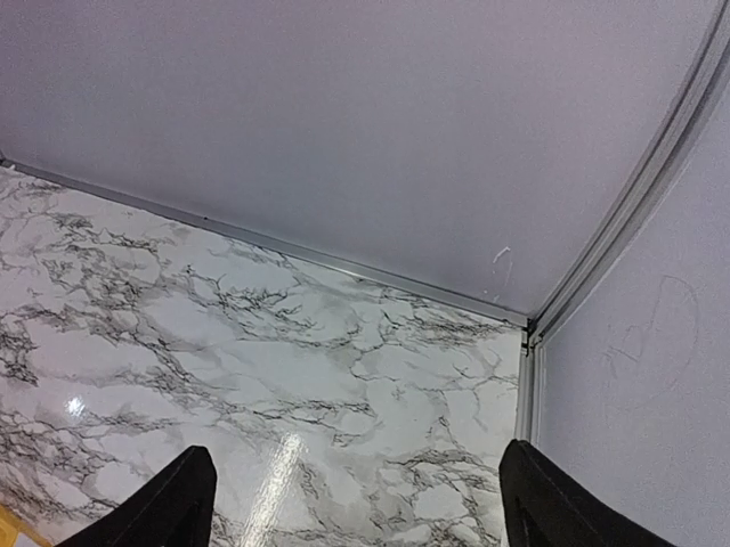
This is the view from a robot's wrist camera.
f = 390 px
depth from camera for point x=339, y=168
Tell me briefly.
It's about 18.2 inches away.

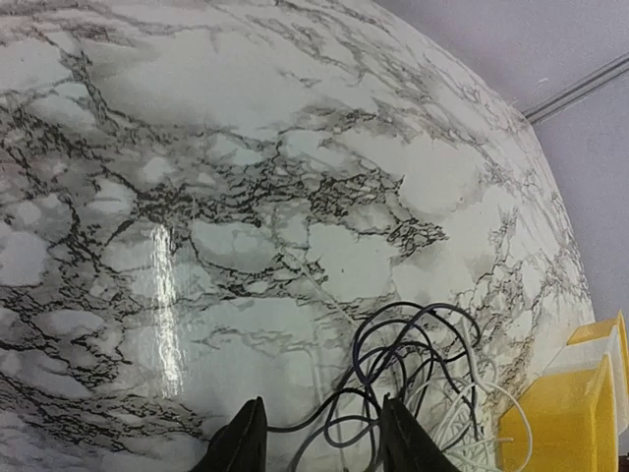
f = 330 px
depth from camera for point x=244, y=243
Tell me briefly.
It's about 5.7 inches away.

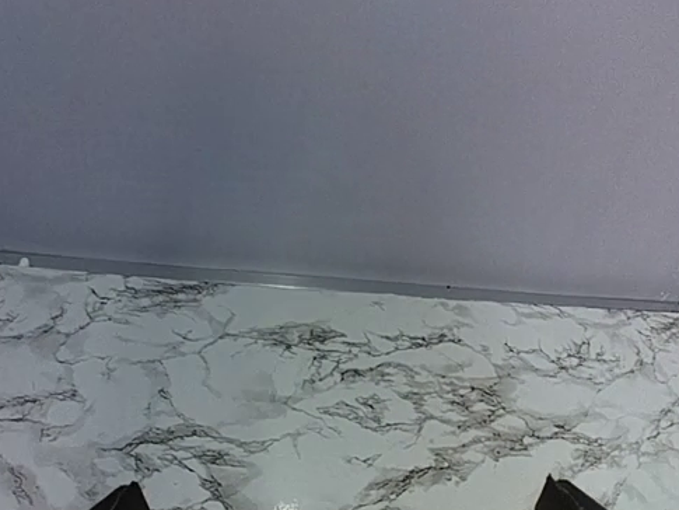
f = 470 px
depth from camera for point x=4, y=313
Tell me briefly.
It's about 16.6 inches away.

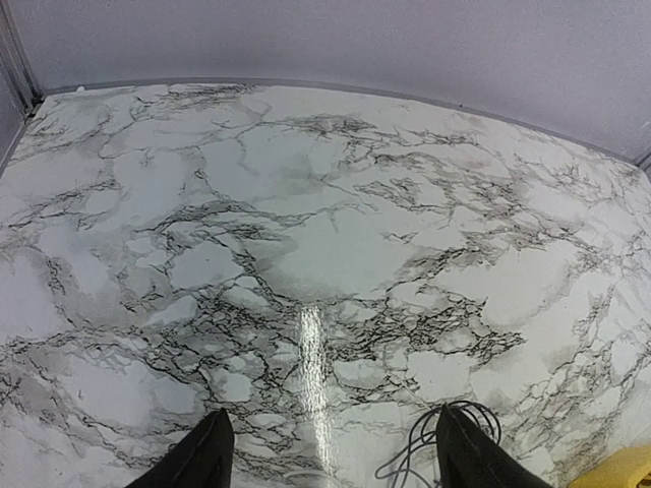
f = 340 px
depth from camera for point x=94, y=166
Tell me briefly.
It's about 11.1 inches away.

